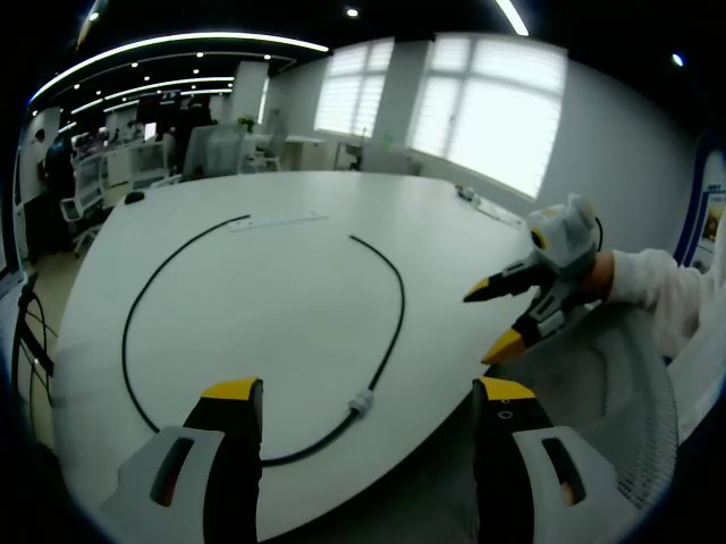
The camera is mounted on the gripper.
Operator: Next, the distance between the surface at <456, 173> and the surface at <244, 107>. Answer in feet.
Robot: 15 feet
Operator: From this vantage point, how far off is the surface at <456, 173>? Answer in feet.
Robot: 8 feet
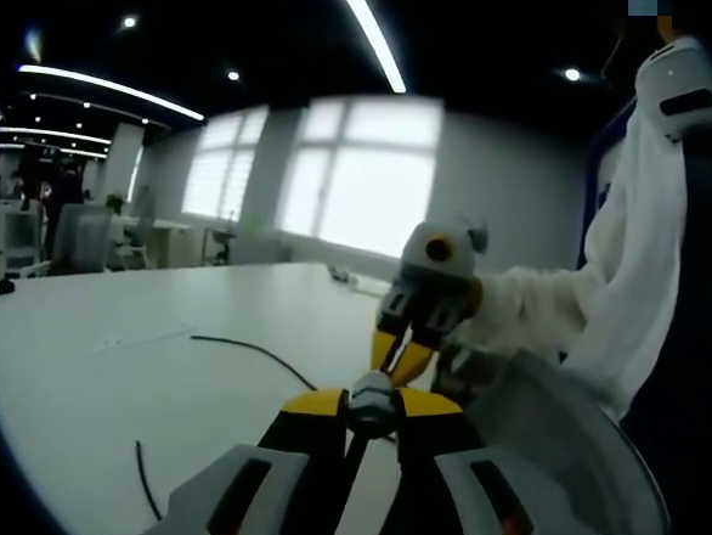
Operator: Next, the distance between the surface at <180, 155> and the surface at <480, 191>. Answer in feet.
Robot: 15 feet
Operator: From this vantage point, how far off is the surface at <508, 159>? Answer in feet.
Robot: 7 feet
